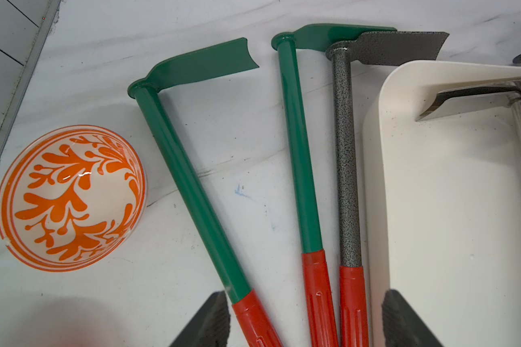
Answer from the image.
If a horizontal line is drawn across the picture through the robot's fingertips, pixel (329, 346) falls below it.
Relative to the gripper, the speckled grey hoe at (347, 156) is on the right.
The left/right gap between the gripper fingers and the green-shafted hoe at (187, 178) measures 10.5 centimeters left.
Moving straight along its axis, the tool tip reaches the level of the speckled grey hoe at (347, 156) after 19.6 centimeters.
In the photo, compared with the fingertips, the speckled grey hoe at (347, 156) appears higher.
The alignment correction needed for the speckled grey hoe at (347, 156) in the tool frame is 5.9 centimeters right and 5.2 centimeters down.
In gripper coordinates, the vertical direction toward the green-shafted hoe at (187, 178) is down.
